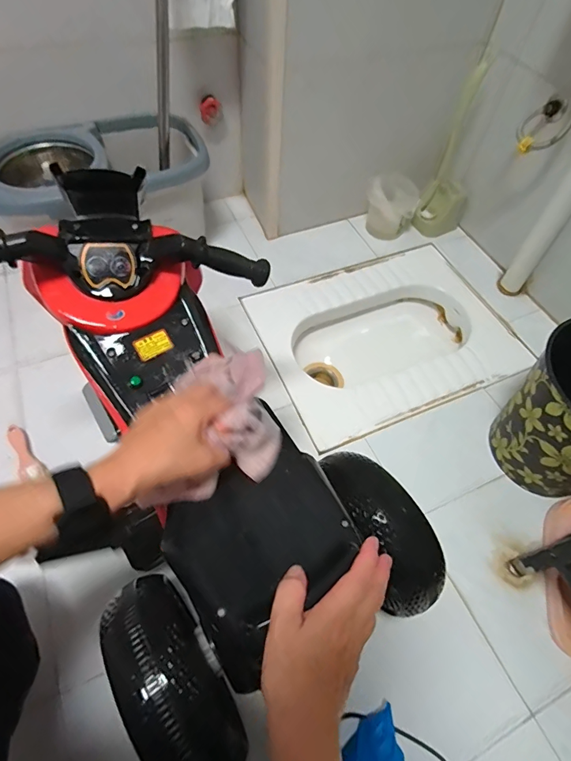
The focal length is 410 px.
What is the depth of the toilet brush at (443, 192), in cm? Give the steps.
Opposite edges: (488, 59), (419, 233)
Physical size parallel to the image plane ≈ 46.6 cm
Size in pixels = sqrt((488 - 419)^2 + (233 - 59)^2) = 187 px
Depth = focal length * physical size / size in pixels = 410 * 46.6 / 187 = 102.2 cm
